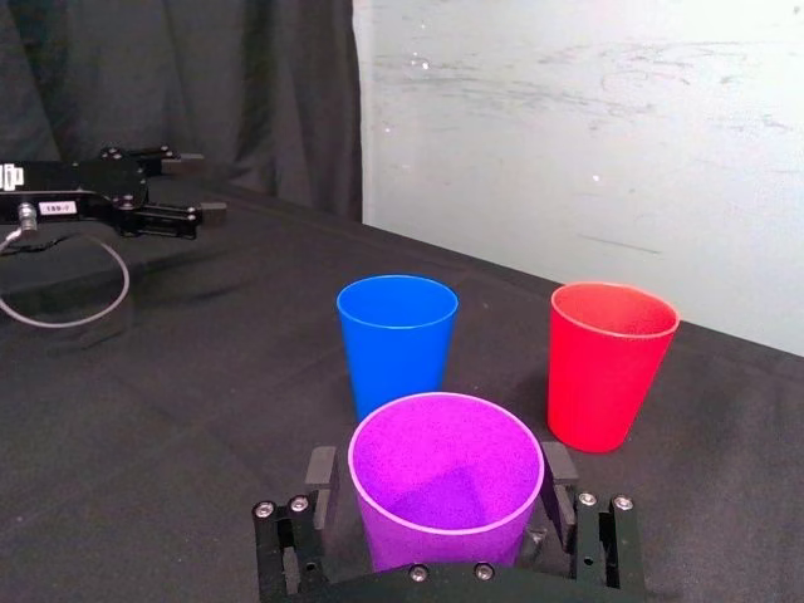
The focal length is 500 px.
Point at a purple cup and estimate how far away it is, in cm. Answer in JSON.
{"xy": [446, 483], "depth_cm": 19.0}
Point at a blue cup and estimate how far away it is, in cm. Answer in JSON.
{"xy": [396, 341], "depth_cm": 23.7}
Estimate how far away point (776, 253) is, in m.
0.601
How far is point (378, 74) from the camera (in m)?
0.887
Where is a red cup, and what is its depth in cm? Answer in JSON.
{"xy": [609, 364], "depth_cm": 24.1}
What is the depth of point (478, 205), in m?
0.849
